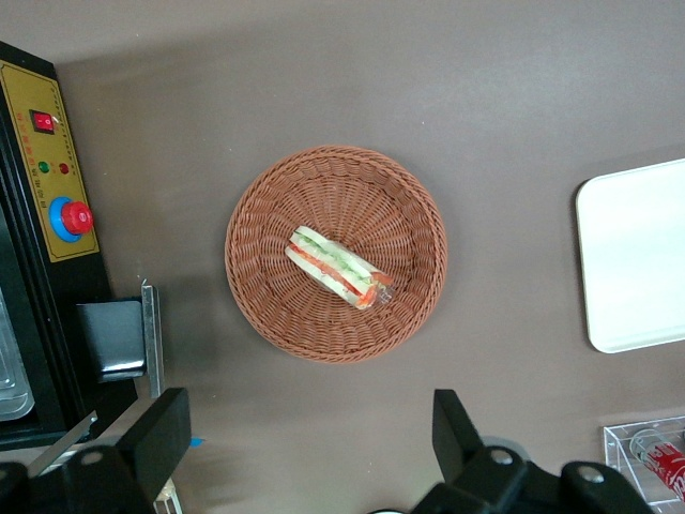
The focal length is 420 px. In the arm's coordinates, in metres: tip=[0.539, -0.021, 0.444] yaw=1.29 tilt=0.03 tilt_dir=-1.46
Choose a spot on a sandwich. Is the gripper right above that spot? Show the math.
Sandwich: at (337, 269)
Spot straight below the gripper: (342, 253)
Gap right in the picture: about -0.005 m
Gap up in the picture: about -0.018 m
Picture right, in the arm's axes = (cos(yaw), sin(yaw)) = (cos(1.29), sin(1.29)) = (0.277, 0.961)
Picture up, in the arm's axes = (-sin(yaw), cos(yaw)) = (-0.961, 0.277)
Move = gap right * picture right + gap up * picture up = -0.005 * (0.277, 0.961) + (-0.018) * (-0.961, 0.277) = (0.016, -0.010) m
Target = tip + move = (0.539, -0.021) + (0.016, -0.010) = (0.555, -0.031) m
Length of the move = sqrt(0.016^2 + (-0.010)^2) = 0.019 m
Lined up (within 0.02 m)? 0.019 < 0.02, so yes
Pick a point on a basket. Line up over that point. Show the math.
Basket: at (258, 290)
Spot straight below the gripper: (342, 253)
Gap right in the picture: about -0.120 m
Gap up in the picture: about -0.062 m
Picture right, in the arm's axes = (cos(yaw), sin(yaw)) = (cos(1.29), sin(1.29)) = (0.277, 0.961)
Picture up, in the arm's axes = (-sin(yaw), cos(yaw)) = (-0.961, 0.277)
Move = gap right * picture right + gap up * picture up = -0.120 * (0.277, 0.961) + (-0.062) * (-0.961, 0.277) = (0.026, -0.132) m
Target = tip + move = (0.539, -0.021) + (0.026, -0.132) = (0.565, -0.153) m
Length of the move = sqrt(0.026^2 + (-0.132)^2) = 0.135 m
Lined up to begin with (within 0.02 m)? 0.135 >= 0.02, so no
